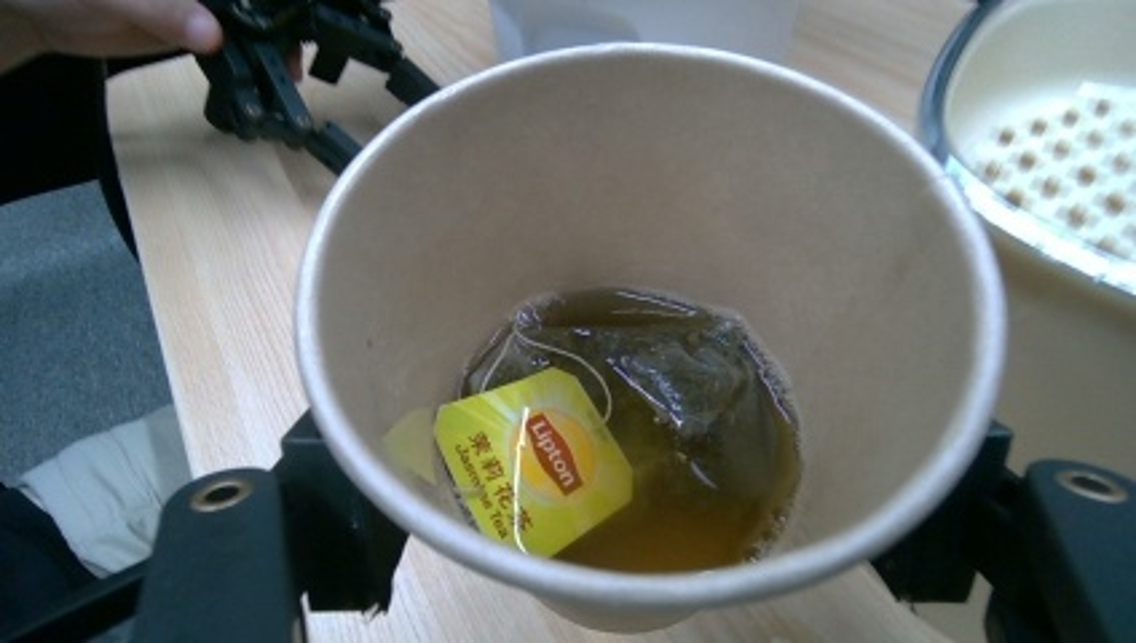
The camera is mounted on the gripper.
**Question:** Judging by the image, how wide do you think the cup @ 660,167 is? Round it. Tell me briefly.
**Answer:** The physical width of the cup @ 660,167 comes out to 7 centimeters.

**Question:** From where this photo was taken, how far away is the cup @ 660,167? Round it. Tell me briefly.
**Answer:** Looking through the camera, the cup @ 660,167 is about 10 centimeters away.

